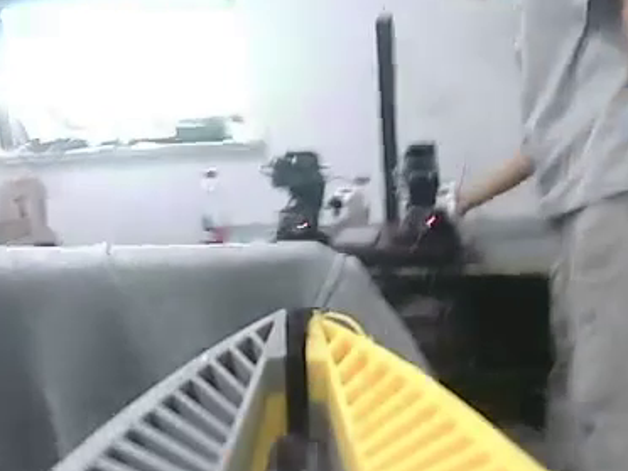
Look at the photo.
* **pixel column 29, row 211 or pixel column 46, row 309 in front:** pixel column 46, row 309
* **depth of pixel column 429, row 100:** 2.02 m
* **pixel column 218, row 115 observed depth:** 2.21 m
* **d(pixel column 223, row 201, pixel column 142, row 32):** 0.55 m
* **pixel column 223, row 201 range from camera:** 2.22 m
